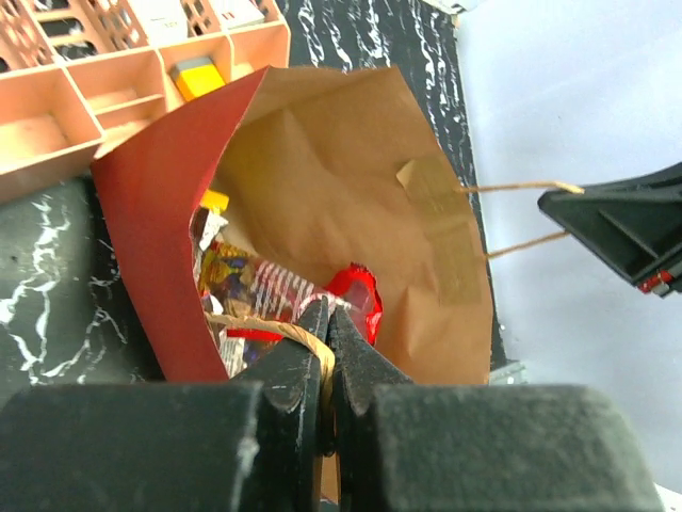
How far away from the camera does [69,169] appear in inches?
14.27

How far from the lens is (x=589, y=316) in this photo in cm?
72.0

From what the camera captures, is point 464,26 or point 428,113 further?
point 464,26

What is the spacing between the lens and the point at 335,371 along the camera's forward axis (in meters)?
0.09

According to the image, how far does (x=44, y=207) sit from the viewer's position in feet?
1.22

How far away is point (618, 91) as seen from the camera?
2.228ft

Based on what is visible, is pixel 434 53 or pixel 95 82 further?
pixel 434 53

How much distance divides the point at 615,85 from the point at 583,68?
0.07 meters

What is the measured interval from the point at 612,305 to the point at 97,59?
2.579 ft

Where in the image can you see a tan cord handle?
[271, 326]

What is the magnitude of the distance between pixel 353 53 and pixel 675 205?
51.8 centimetres

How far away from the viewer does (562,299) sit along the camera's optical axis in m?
0.75

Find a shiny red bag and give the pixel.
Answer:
[357,293]

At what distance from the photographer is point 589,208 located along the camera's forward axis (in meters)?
0.29

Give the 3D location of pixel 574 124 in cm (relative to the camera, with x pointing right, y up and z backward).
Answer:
(42.6, 23.7, -72.9)

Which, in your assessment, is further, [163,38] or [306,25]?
[306,25]

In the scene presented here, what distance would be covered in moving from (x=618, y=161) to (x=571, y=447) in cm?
81.0

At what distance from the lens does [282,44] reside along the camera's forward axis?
47.3 cm

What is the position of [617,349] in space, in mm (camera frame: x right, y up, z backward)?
(477, -152, -693)
